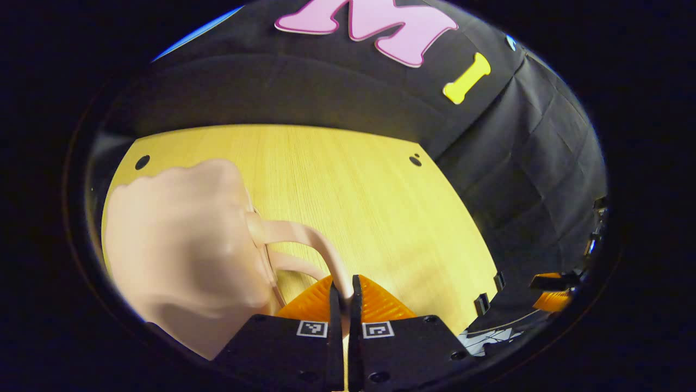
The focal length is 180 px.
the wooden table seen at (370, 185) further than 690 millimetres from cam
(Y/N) N
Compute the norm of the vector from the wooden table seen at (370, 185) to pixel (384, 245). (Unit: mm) approx. 171 millimetres
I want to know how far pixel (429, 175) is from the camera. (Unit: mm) approx. 582 millimetres
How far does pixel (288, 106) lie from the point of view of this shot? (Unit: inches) approx. 13.7 inches
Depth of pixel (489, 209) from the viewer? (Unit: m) approx. 0.708 metres
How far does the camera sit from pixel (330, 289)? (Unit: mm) approx. 101 millimetres
